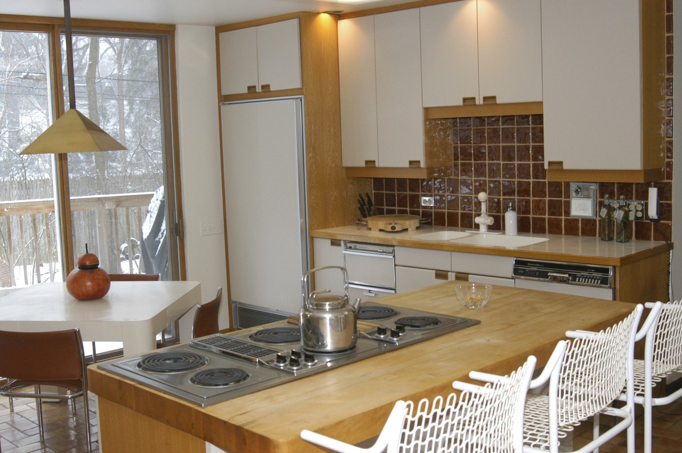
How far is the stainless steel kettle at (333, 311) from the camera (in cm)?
230.1
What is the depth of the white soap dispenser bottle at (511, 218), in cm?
483.6
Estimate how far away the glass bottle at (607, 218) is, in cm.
431.6
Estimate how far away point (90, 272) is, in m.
3.902
